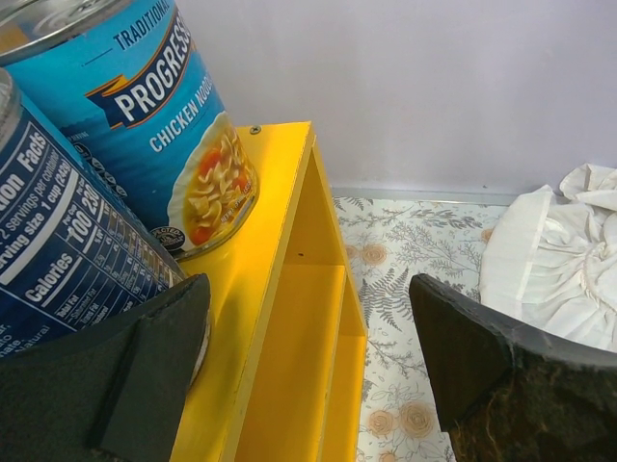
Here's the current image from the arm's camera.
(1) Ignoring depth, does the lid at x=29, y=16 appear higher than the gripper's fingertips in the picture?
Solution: Yes
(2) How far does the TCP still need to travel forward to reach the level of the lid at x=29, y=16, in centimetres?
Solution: 7.8cm
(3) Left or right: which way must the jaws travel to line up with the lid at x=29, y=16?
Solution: Left
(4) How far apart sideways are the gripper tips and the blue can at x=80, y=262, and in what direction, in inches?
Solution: 2.4in to the left
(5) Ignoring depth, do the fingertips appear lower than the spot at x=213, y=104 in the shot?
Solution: Yes
